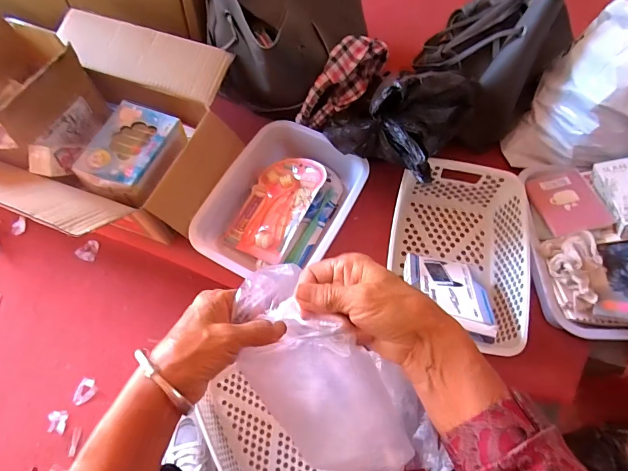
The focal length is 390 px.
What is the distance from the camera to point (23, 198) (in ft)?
1.65

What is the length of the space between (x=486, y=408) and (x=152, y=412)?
0.23 m

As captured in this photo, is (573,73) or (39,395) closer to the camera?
(573,73)

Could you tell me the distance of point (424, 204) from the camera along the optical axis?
709mm

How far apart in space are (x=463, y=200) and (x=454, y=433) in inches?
19.86

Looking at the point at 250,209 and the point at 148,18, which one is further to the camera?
the point at 148,18

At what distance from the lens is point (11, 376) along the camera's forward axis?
30.28 inches

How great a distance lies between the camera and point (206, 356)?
0.923ft

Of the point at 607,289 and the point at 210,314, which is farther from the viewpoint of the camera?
the point at 607,289

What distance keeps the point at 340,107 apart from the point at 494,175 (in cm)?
28.9

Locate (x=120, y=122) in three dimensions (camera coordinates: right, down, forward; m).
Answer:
(-0.310, -0.182, 0.622)

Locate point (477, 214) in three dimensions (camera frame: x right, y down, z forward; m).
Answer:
(0.297, -0.039, 0.701)

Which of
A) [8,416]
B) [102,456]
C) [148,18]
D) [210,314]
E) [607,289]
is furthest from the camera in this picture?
[148,18]

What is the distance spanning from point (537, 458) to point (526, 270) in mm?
373

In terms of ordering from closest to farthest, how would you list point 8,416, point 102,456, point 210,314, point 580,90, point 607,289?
point 102,456
point 210,314
point 607,289
point 580,90
point 8,416

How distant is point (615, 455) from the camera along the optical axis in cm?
63.8

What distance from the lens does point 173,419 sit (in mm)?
276

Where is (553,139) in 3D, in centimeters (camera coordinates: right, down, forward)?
(41.2, -16.5, 66.2)

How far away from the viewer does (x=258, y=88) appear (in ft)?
2.27

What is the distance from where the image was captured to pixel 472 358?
0.883 ft

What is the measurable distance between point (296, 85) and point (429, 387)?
0.54 meters

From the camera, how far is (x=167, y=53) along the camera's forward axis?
69.2 cm

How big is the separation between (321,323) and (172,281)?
679mm
